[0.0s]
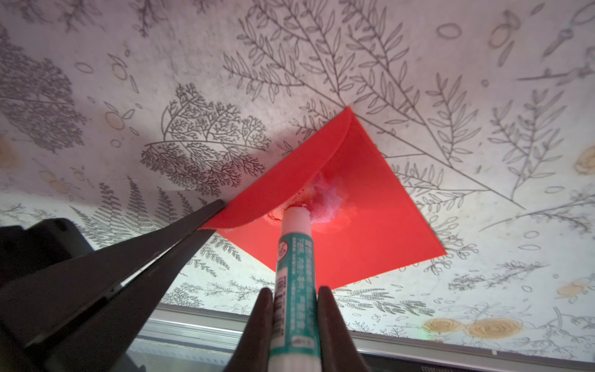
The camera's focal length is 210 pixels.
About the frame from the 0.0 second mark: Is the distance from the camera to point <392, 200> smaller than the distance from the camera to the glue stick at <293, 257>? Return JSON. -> {"result": false}
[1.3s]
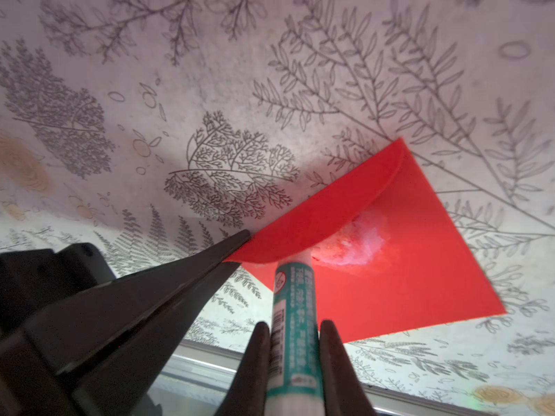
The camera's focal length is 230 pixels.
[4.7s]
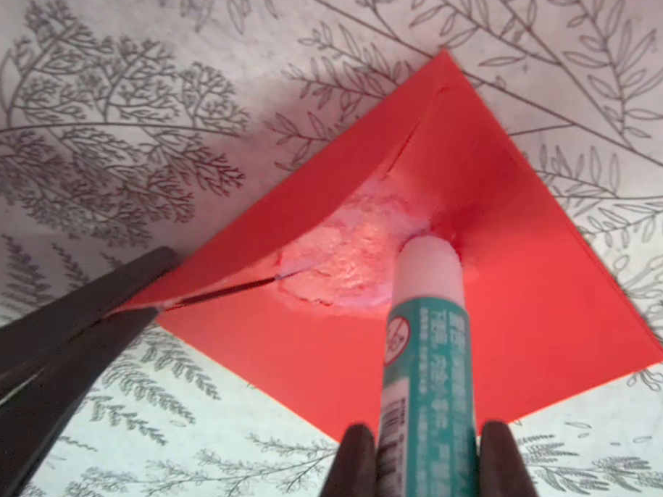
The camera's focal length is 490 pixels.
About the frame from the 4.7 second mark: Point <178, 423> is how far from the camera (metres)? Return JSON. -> {"result_m": 0.204}
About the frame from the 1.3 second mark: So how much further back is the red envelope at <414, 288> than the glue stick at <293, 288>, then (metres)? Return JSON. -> {"result_m": 0.021}
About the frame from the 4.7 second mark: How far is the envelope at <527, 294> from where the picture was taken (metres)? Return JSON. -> {"result_m": 0.130}
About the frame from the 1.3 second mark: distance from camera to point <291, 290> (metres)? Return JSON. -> {"result_m": 0.087}
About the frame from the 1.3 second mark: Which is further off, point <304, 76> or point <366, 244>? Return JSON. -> {"result": "point <366, 244>"}
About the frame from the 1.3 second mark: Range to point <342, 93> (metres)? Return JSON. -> {"result_m": 0.072}
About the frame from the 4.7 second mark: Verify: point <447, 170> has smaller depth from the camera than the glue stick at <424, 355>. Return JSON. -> {"result": false}
